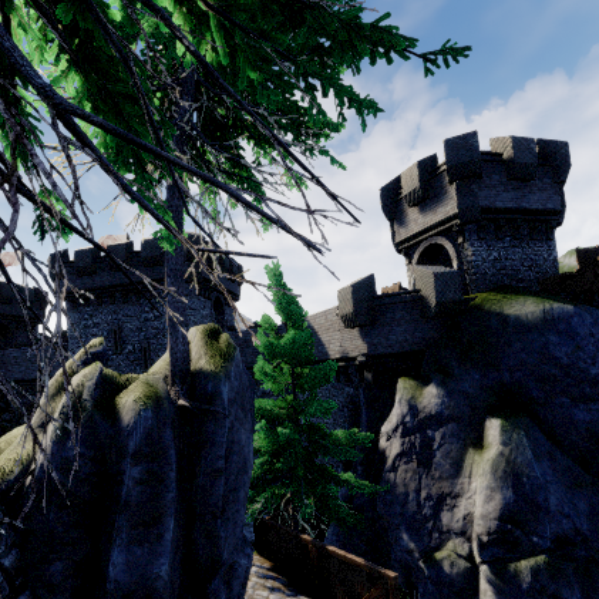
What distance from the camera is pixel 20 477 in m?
4.87

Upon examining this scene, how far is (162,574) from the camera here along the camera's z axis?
164 inches

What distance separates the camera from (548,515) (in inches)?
520

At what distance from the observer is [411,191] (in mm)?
23170

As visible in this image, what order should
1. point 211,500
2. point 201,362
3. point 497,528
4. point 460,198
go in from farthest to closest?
1. point 460,198
2. point 497,528
3. point 201,362
4. point 211,500

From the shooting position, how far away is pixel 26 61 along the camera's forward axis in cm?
174

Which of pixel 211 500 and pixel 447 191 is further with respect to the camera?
pixel 447 191

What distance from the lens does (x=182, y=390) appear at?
5.76m

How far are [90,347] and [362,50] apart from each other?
5736 mm

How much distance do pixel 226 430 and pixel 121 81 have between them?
12.2 feet

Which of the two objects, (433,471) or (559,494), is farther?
(433,471)

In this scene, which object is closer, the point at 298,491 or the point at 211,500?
the point at 211,500

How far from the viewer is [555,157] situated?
22.6 m

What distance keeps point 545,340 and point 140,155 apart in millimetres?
17434

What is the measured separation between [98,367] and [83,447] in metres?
1.29

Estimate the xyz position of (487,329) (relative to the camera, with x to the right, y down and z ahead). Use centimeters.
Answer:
(724, 127, 1827)

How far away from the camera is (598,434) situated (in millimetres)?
15444

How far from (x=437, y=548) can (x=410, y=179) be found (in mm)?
16389

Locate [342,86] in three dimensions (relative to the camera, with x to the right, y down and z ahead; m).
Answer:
(0.29, -1.54, 3.51)

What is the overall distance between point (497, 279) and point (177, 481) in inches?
756

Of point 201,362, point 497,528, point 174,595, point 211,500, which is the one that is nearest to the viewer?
point 174,595

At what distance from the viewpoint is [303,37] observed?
3014mm

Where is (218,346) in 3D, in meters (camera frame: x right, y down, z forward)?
(-1.20, 0.71, 6.50)
